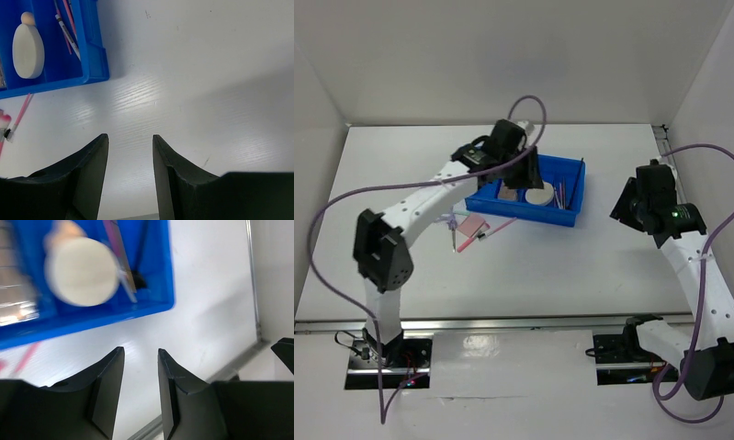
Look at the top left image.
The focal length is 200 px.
Does the direction the gripper faces take it within 2 in of the tray seen at (90, 64)? Write 1 for yes and 0 for no.
0
I need the distance between the fingertips and the peach sponge seen at (27, 17). I need it in inches. Round it. Tell me briefly.
12 in away.
How far must you still advance to be level with the tray seen at (90, 64), in inches? Round it. Tell me briefly.
6 in or so.
